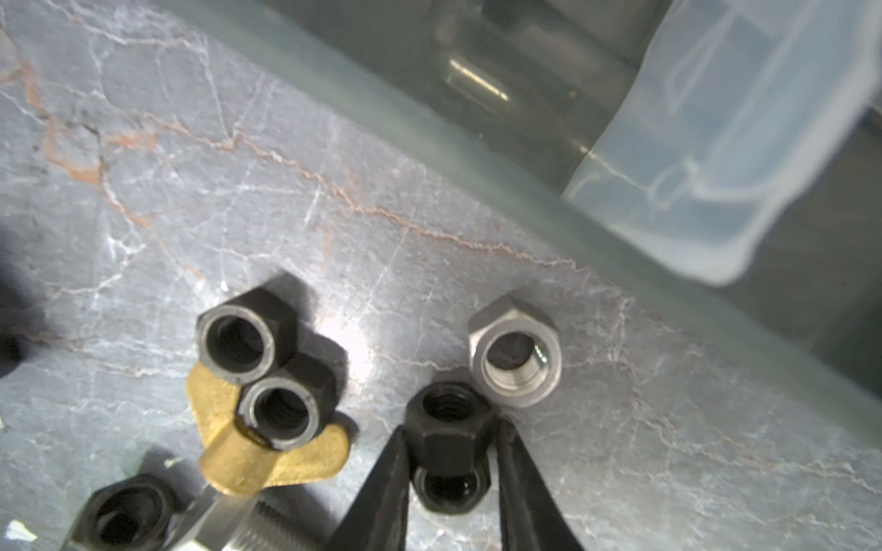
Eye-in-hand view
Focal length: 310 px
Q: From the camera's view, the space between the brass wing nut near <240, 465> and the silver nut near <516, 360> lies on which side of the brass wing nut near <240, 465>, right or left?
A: Right
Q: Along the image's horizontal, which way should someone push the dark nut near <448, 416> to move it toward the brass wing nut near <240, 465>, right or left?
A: Left
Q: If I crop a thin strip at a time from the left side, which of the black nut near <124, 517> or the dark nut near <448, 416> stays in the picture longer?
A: The dark nut
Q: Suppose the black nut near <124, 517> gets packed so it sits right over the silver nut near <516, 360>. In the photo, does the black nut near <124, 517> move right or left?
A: Right
